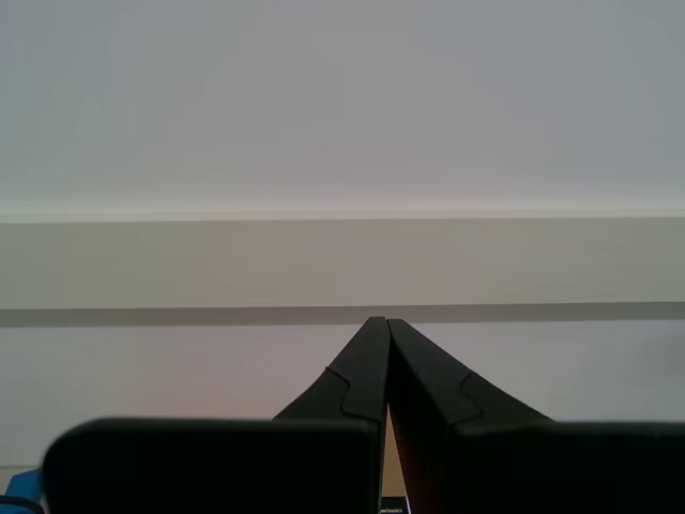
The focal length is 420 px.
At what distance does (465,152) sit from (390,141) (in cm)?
3.9

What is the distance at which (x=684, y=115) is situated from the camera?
22.1 centimetres

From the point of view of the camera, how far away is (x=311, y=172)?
0.693 ft

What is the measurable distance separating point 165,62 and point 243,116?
0.04m

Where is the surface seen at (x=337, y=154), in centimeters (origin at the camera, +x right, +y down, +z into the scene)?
(-0.2, -5.0, 20.9)

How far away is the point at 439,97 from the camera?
0.20m

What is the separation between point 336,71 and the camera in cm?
19.4

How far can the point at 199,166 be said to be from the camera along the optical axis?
204mm

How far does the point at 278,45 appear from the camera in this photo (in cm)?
18.8

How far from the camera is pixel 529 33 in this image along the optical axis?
19.7 centimetres

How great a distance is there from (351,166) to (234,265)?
0.08 meters

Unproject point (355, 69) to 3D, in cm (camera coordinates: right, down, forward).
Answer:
(0.6, -8.7, 19.5)

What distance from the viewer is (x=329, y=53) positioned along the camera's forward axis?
19.1 centimetres

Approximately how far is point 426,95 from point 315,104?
0.05 metres

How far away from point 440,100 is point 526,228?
0.09 meters

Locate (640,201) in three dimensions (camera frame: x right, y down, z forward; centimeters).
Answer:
(16.9, -3.1, 23.7)

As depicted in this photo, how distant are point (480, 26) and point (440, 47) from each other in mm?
20

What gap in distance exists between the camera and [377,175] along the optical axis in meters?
0.21
